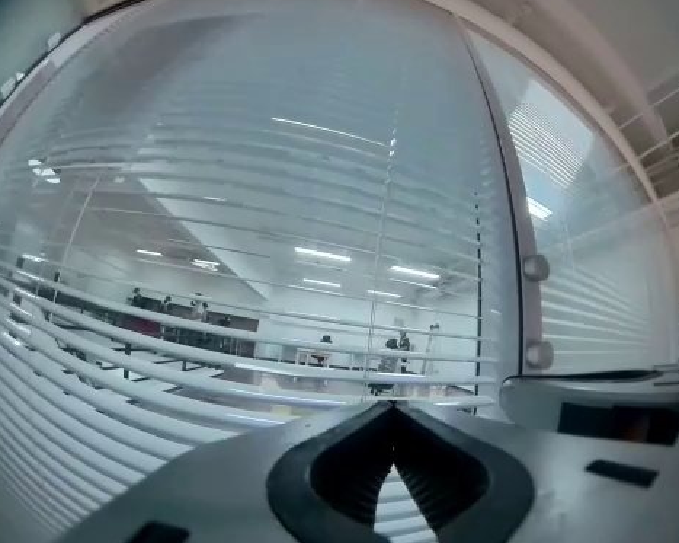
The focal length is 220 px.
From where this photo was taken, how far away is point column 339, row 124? Approximately 0.238 m.
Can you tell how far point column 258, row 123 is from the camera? 0.227 m from the camera.
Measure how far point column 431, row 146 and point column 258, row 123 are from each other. ~0.208 m
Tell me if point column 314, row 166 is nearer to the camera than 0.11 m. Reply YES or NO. NO
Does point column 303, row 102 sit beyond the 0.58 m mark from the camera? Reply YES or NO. NO
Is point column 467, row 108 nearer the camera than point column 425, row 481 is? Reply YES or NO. NO
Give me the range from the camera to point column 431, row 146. Roughly 0.246 m from the viewpoint.
